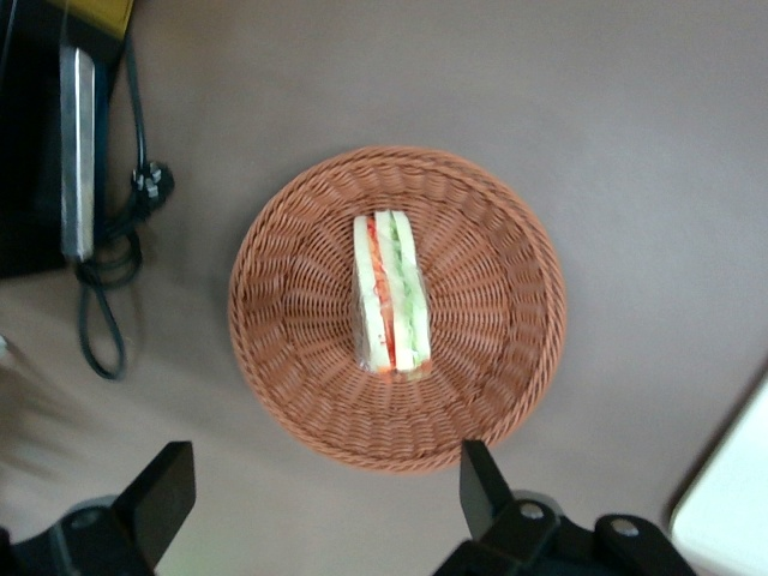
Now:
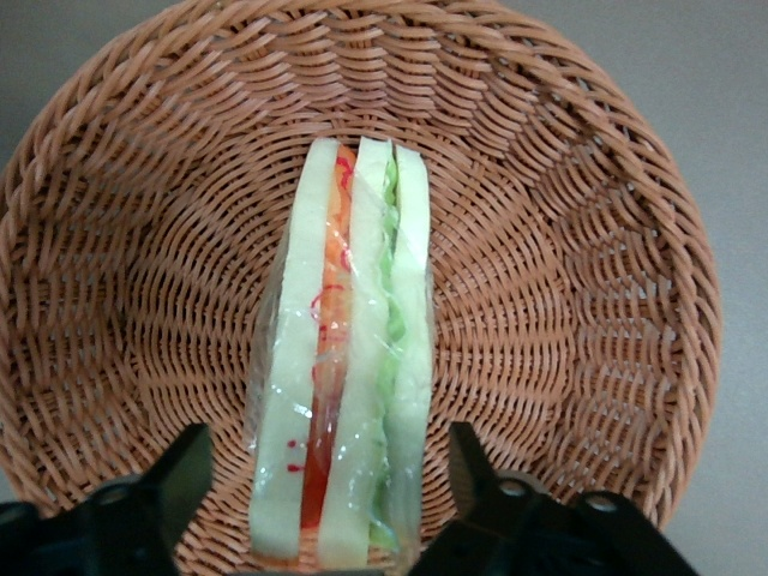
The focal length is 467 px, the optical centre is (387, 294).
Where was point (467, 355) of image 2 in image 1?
[452, 297]
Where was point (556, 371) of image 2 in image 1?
[500, 295]
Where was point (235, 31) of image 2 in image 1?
[313, 187]
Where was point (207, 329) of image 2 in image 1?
[324, 316]
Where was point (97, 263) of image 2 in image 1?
[270, 297]
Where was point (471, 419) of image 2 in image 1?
[463, 328]
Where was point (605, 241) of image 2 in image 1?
[499, 228]
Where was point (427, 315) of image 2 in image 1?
[420, 282]
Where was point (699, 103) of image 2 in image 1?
[534, 145]
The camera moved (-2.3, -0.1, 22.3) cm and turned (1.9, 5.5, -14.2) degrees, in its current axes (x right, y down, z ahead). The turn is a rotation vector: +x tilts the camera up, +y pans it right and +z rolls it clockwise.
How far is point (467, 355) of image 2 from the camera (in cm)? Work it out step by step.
Same point in image 1: (452, 297)
Lens distortion: small
Corrected for the turn = (452, 297) rotated by (-1.9, -5.5, 14.2) degrees = (403, 323)
Shift in x = 403 − 467 = -64 px
Pixels from centre = 403 − 387 = 16 px
Depth = (focal length × move right − pixels from centre × move ahead) ÷ shift = (467 × (-2.3) − 16 × 22.3) ÷ (-64) = (-1074.1 − 356.8) ÷ (-64) = -1430.9 ÷ (-64) = 22.4 cm
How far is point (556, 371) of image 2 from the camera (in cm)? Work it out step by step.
Same point in image 1: (500, 295)
Lens distortion: small
Corrected for the turn = (500, 295) rotated by (-1.9, -5.5, 14.2) degrees = (449, 332)
Shift in x = 449 − 556 = -107 px
Pixels from centre = 449 − 387 = 62 px
Depth = (focal length × move right − pixels from centre × move ahead) ÷ shift = (467 × (-2.3) − 62 × 22.3) ÷ (-107) = (-1074.1 − 1382.6) ÷ (-107) = -2456.7 ÷ (-107) = 23.0 cm
